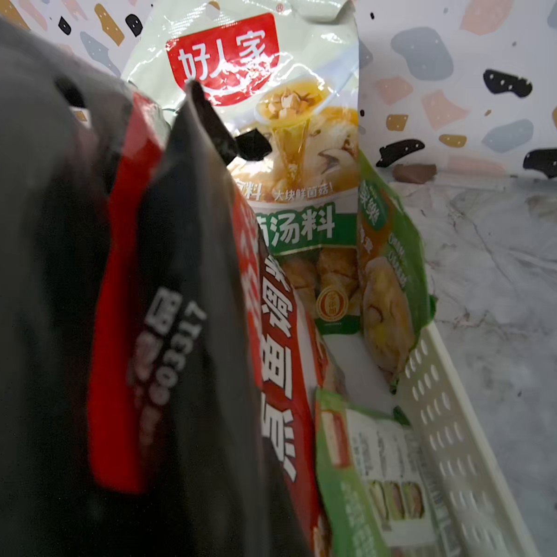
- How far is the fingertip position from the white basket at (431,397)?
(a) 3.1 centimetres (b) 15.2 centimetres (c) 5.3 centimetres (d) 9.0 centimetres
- b
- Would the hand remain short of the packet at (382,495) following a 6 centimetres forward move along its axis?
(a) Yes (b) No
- b
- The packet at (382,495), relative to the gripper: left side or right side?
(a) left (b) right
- b
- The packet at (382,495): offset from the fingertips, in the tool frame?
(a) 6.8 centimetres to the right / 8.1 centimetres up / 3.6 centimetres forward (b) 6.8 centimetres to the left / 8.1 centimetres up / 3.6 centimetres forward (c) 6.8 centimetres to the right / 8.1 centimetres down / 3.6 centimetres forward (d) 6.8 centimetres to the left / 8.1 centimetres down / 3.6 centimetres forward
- c
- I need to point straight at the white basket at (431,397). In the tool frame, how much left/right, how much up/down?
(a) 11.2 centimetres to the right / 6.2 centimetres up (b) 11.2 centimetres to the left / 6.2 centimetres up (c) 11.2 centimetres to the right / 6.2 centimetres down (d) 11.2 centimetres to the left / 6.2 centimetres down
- c
